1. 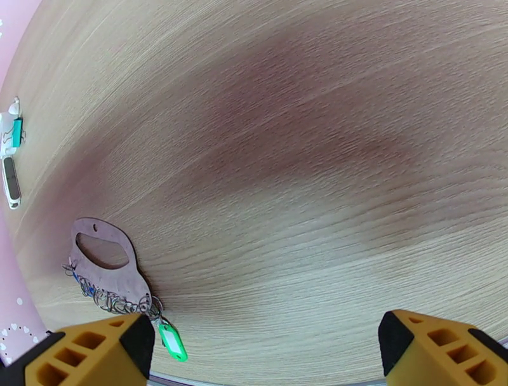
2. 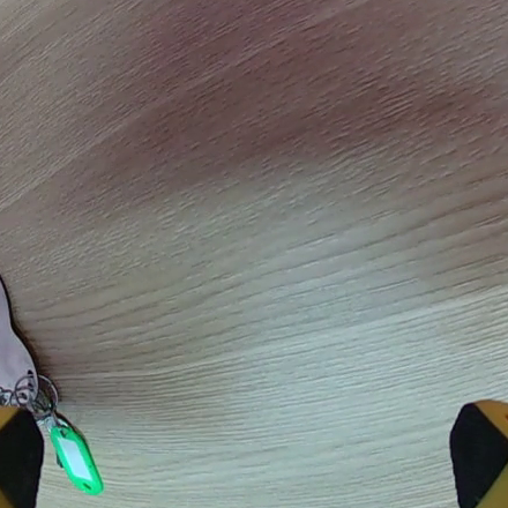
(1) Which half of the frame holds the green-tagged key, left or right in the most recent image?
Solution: left
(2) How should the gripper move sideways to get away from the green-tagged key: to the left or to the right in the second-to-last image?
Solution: right
